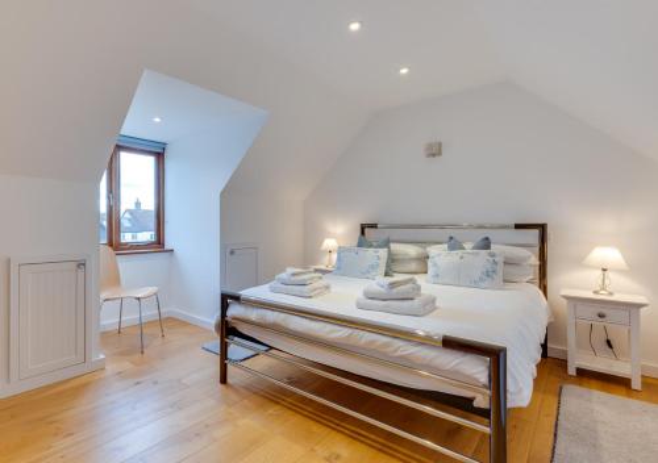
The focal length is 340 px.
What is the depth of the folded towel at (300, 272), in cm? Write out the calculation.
Endpoints: (283, 272), (314, 272)
Actual size ≈ 22.3 cm
Size in the image = 314 - 283 = 31 px
Distance = focal length * actual size / size in the image = 340 * 22.3 / 31 = 244.6 cm
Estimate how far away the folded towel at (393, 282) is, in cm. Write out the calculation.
Endpoints: (375, 283), (417, 281)
Actual size ≈ 26.2 cm
Size in the image = sqrt((417 - 375)^2 + (283 - 281)^2) = 42 px
Distance = focal length * actual size / size in the image = 340 * 26.2 / 42 = 212.1 cm
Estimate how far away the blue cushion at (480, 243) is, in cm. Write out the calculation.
Endpoints: (471, 246), (491, 246)
Actual size ≈ 17.1 cm
Size in the image = 491 - 471 = 20 px
Distance = focal length * actual size / size in the image = 340 * 17.1 / 20 = 290.7 cm
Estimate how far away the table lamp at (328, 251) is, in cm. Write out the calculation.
Endpoints: (331, 237), (325, 267)
Actual size ≈ 36.5 cm
Size in the image = sqrt((331 - 325)^2 + (267 - 237)^2) = 31 px
Distance = focal length * actual size / size in the image = 340 * 36.5 / 31 = 400.3 cm
